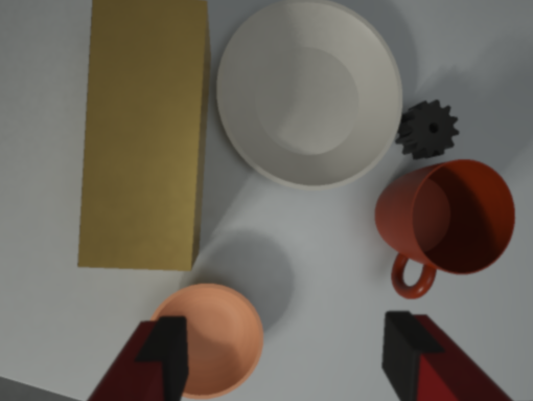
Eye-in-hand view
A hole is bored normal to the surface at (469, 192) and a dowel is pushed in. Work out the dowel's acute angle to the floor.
5 deg.
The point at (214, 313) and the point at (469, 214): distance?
22 centimeters.
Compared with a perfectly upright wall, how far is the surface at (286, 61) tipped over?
90 deg.
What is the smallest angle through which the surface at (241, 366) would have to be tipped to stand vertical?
26 deg.
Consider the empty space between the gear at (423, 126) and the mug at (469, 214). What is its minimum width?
1 centimeter.
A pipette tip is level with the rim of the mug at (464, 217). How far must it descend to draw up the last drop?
7 centimeters.
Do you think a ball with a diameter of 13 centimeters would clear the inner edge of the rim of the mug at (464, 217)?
No.
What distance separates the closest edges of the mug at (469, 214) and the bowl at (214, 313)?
10 centimeters.
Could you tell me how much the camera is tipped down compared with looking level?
83 deg.
